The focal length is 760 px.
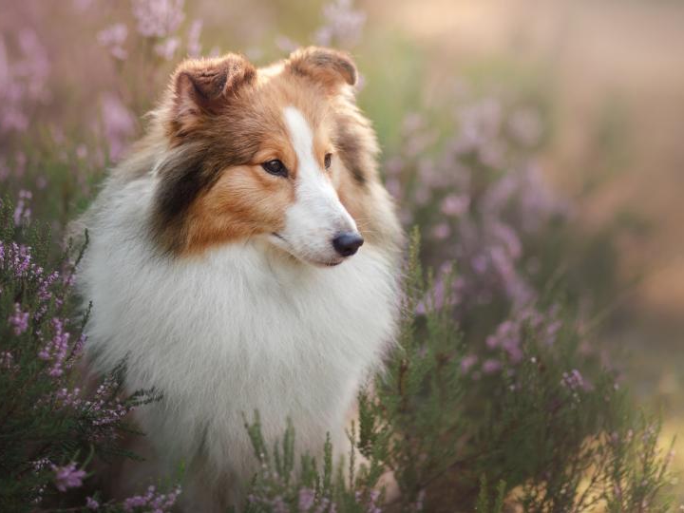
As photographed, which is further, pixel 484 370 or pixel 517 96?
pixel 517 96

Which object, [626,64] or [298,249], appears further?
[626,64]

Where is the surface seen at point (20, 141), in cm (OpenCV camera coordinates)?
(-196, -70, 459)

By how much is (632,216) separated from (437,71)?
2.20 m

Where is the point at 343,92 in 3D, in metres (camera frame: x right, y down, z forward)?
(0.01, -0.68, 3.14)

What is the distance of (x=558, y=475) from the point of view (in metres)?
3.07

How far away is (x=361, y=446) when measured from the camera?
271cm

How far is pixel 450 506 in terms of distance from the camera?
10.6ft

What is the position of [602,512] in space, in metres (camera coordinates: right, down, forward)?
(1.16, 1.14, 3.41)

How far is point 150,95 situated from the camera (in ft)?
12.0

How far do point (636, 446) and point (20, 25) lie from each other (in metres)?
5.67

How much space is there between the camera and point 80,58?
5.98 m

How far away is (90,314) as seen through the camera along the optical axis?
2866 millimetres

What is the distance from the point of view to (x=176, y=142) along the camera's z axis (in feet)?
8.95

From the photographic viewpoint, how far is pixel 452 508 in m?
3.24

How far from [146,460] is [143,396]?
25 centimetres

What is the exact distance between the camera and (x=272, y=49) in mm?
5260

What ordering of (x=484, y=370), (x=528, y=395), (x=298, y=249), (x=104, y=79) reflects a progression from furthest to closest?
(x=104, y=79) → (x=484, y=370) → (x=528, y=395) → (x=298, y=249)

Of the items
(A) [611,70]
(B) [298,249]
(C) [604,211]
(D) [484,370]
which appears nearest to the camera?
(B) [298,249]

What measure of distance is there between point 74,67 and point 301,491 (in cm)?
468

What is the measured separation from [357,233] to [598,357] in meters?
2.06

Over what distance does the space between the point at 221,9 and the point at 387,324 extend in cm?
438

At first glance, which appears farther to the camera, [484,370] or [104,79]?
[104,79]
